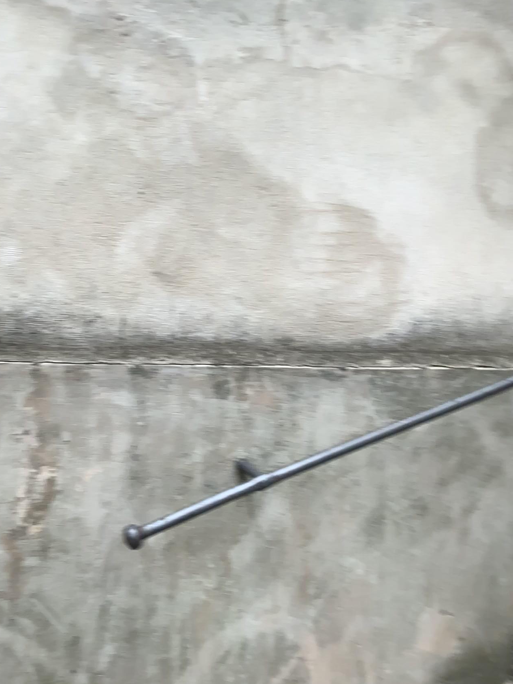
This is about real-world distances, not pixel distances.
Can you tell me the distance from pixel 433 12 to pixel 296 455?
4.25 ft

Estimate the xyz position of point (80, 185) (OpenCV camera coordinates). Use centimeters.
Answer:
(-41, -36, 149)

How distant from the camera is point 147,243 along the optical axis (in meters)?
1.55

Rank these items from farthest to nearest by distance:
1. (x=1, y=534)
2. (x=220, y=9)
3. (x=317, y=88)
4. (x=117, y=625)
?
(x=317, y=88) → (x=220, y=9) → (x=117, y=625) → (x=1, y=534)

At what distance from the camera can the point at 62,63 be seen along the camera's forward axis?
1464 millimetres

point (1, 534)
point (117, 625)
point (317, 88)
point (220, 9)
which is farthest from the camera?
point (317, 88)

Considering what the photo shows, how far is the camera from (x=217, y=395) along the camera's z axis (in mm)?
1580

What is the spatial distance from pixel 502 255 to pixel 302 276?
2.21ft

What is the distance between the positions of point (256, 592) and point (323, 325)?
710mm

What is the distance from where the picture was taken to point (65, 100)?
147cm

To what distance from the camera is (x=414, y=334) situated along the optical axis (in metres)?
1.81

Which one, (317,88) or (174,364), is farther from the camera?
(317,88)

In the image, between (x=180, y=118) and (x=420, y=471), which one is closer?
(x=180, y=118)

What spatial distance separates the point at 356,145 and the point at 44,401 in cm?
105

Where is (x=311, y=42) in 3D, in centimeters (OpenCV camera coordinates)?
(14, -78, 170)

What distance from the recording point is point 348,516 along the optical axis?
5.64 feet

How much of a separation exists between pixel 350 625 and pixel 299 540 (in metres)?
0.29

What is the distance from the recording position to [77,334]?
1.47 meters

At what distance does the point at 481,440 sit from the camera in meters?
1.87

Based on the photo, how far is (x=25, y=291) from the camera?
1435 millimetres

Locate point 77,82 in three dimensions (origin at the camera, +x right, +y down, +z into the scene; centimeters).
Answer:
(-41, -60, 148)

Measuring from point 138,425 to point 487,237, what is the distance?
117cm

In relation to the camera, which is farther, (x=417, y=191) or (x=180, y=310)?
(x=417, y=191)
